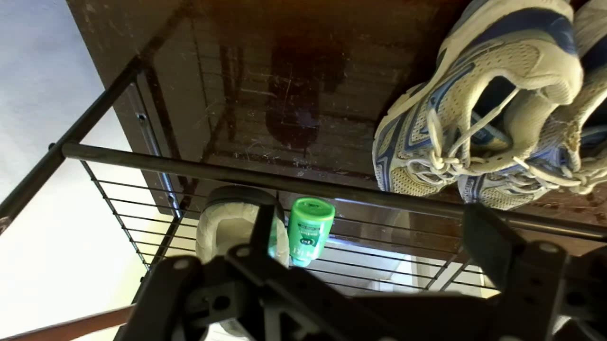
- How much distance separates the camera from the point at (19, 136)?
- 0.634 m
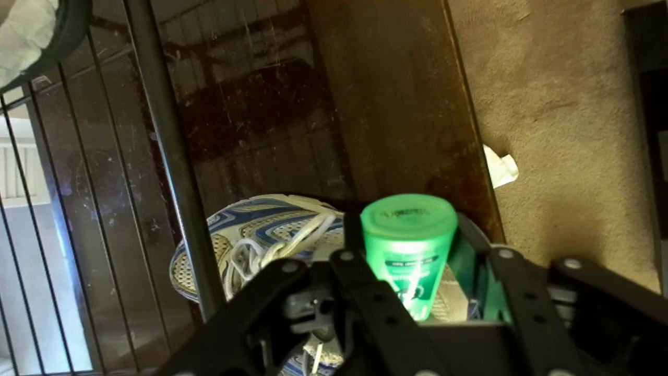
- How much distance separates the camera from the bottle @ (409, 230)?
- 0.150 m
